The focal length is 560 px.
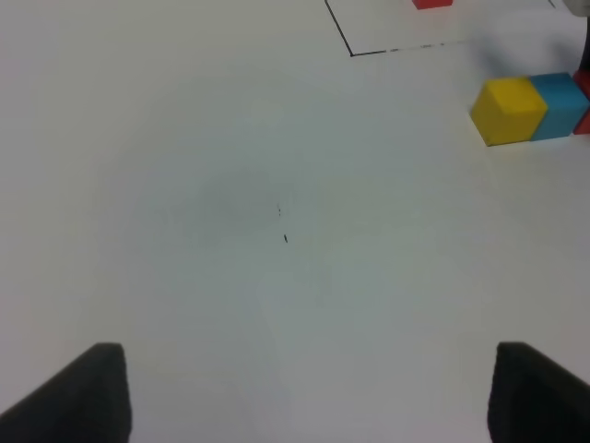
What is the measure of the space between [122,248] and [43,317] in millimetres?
67

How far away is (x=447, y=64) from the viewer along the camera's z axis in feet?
1.747

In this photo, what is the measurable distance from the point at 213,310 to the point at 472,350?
17.2 cm

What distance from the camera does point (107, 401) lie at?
108 mm

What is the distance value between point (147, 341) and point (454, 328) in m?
0.201

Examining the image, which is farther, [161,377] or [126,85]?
[126,85]

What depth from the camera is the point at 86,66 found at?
1.639 feet

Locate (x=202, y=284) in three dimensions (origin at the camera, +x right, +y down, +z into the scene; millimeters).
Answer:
(-67, 41, 383)

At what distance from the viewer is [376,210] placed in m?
0.428

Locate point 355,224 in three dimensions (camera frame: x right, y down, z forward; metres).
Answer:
(0.042, 0.000, 0.420)

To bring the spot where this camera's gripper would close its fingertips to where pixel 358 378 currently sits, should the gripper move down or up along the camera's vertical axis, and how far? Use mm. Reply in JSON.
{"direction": "down", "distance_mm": 66}

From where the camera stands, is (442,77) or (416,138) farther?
(442,77)

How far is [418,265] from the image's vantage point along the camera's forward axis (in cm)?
40.3

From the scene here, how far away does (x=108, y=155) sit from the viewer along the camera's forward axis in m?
0.444

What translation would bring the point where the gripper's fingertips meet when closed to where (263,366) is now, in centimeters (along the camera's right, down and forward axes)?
(-2.7, 5.9, 22.9)

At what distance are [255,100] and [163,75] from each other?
87 millimetres

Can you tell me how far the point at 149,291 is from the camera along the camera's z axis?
378mm

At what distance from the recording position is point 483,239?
419 mm

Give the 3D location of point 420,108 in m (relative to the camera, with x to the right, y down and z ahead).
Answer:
(0.107, -0.103, 0.496)

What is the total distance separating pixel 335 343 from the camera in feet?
1.196

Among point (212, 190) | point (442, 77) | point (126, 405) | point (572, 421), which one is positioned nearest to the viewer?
point (572, 421)

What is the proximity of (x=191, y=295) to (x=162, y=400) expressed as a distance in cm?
7.1

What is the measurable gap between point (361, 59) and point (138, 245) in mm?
276

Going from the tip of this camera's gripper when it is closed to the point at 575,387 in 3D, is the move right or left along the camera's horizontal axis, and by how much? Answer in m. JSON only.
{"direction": "right", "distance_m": 0.045}

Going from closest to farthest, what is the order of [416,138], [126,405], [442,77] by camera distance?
[126,405] < [416,138] < [442,77]

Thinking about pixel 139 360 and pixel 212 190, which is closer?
pixel 139 360

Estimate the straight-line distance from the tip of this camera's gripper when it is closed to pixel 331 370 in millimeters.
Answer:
239
